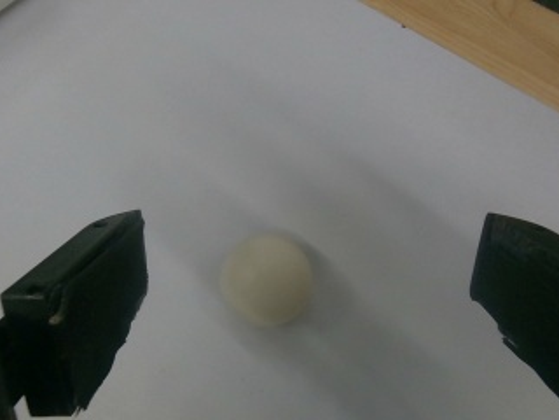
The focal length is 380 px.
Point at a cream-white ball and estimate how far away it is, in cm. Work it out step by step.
Position in the image: (266, 270)
Opposite edges: (266, 235), (266, 324)
Size in the image = 324 - 235 = 89 px
Physical size ≈ 3.8 cm
Distance = focal length · physical size / size in the image = 380 · 3.8 / 89 = 16.2 cm
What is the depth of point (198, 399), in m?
0.173
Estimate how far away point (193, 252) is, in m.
0.197
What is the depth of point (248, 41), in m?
0.244
